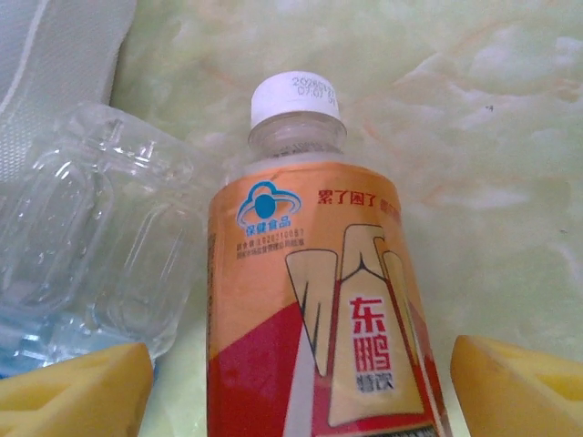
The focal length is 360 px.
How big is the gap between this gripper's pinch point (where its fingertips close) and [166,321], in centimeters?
7.0

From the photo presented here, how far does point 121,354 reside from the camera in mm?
83

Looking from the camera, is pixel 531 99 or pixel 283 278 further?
pixel 531 99

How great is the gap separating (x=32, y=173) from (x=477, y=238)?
16.1cm

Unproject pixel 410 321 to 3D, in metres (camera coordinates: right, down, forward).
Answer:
(0.026, 0.023, 0.081)

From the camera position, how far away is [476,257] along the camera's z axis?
12.4 centimetres

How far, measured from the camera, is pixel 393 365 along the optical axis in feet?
0.243

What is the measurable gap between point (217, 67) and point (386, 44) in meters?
0.078

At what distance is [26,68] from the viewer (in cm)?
12.0

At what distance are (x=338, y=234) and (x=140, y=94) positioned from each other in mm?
142

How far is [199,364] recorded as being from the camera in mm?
137

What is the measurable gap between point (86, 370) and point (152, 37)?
0.166m

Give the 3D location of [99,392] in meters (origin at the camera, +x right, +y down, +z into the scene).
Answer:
(-0.040, 0.036, 0.072)

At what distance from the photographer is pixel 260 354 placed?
0.075 meters

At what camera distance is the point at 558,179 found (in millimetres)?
124

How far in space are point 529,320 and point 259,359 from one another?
9.5 cm

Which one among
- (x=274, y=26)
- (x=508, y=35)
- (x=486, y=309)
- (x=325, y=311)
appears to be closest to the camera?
(x=325, y=311)

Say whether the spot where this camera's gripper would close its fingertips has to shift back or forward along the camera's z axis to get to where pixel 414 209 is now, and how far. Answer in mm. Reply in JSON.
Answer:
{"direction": "forward", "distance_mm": 40}

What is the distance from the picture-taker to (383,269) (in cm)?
8.1

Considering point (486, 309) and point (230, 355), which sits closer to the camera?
point (230, 355)

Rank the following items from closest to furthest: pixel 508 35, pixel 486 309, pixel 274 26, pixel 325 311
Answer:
pixel 325 311 → pixel 486 309 → pixel 508 35 → pixel 274 26

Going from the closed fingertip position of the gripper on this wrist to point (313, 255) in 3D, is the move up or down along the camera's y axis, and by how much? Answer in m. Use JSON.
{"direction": "up", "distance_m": 0.028}

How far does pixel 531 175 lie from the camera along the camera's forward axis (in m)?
0.127

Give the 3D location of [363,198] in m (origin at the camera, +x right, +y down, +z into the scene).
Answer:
(0.017, -0.005, 0.087)

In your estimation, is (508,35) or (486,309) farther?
(508,35)

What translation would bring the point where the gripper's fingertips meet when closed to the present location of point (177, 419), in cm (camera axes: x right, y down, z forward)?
(-4.6, 4.0, 4.1)

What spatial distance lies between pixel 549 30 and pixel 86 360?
7.49 inches
